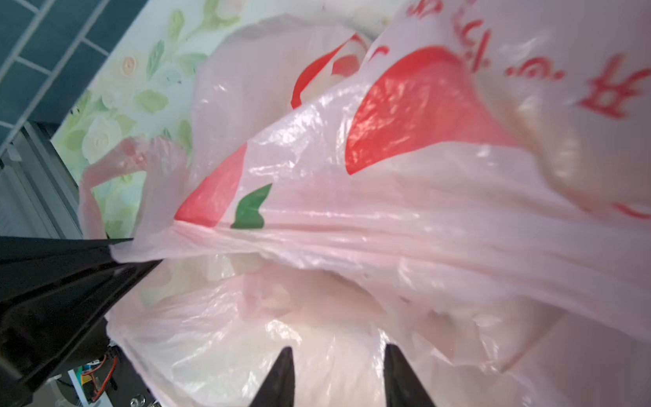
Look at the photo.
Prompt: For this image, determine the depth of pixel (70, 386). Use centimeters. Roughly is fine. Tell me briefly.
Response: Estimated at 30cm.

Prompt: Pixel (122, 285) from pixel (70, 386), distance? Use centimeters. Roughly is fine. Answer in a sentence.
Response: It comes to 29cm.

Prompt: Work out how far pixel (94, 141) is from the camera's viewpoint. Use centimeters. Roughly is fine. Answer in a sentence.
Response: The depth is 36cm.

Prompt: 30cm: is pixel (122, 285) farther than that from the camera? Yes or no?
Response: no

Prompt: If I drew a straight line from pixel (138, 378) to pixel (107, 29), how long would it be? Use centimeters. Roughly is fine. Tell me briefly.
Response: About 44cm.

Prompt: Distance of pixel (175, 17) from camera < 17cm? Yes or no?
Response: no

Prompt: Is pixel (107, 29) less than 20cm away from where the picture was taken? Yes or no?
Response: no

